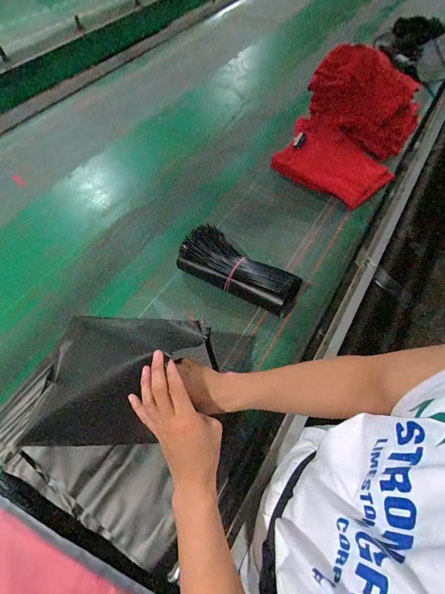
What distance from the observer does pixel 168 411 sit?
1.262ft

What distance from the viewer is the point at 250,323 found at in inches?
27.07

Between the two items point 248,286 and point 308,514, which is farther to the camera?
point 248,286

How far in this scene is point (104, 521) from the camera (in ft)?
1.620

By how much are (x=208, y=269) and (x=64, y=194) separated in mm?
579

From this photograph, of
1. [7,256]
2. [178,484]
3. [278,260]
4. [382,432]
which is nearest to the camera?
[382,432]

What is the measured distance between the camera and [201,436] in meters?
0.389

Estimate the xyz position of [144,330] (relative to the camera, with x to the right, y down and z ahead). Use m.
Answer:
(-0.139, 0.059, 0.562)

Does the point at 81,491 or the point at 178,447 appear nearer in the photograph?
the point at 178,447

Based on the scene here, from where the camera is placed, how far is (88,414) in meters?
0.502

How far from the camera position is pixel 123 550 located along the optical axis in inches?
18.67

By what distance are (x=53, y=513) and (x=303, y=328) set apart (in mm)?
555

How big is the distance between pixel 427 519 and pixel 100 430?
42.3 cm

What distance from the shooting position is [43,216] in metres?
0.978

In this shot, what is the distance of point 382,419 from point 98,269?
0.851 metres

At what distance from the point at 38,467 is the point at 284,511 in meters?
0.418

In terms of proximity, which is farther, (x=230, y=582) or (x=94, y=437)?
(x=94, y=437)

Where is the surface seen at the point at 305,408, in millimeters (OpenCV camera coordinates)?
(115, 154, 434)

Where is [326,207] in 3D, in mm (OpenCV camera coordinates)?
(264, -227, 804)

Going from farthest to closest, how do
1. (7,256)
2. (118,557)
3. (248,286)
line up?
(7,256), (248,286), (118,557)

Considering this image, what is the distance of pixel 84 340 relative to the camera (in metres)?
0.620

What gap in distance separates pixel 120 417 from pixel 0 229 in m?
0.803

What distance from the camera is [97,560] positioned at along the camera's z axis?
432mm
